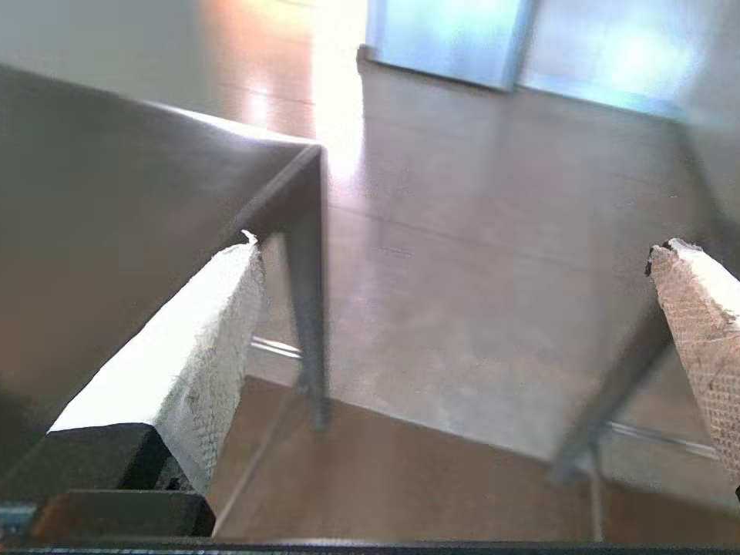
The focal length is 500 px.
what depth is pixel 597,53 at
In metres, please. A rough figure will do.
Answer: Depth: 2.0 m.
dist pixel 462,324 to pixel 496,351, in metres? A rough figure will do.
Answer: I get 0.1 m.
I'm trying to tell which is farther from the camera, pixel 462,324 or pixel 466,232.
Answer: Pixel 466,232 is further.
